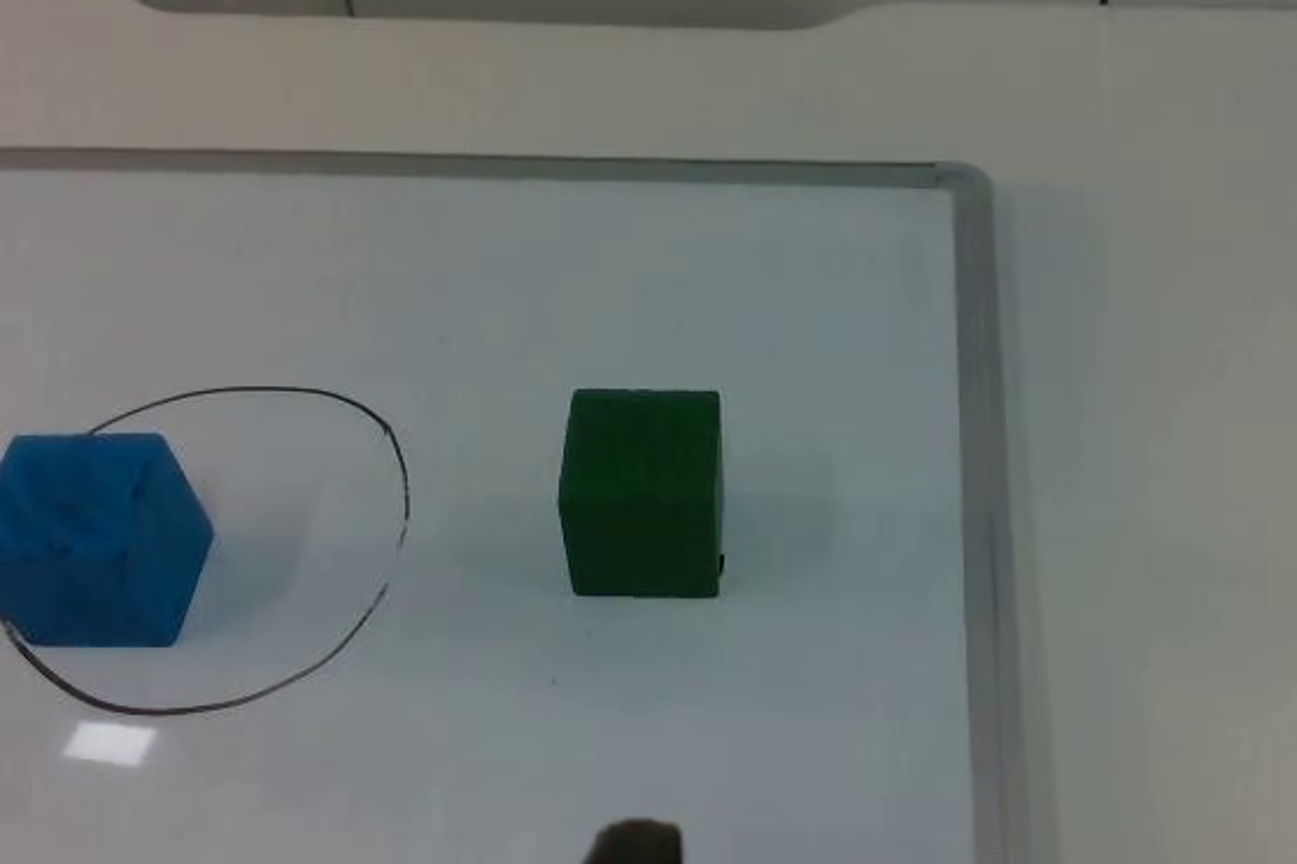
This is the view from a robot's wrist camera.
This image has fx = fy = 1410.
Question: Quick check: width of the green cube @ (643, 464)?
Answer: 49 mm

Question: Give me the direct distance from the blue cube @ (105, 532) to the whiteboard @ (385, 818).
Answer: 120 mm

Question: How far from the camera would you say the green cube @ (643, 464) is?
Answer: 436 mm

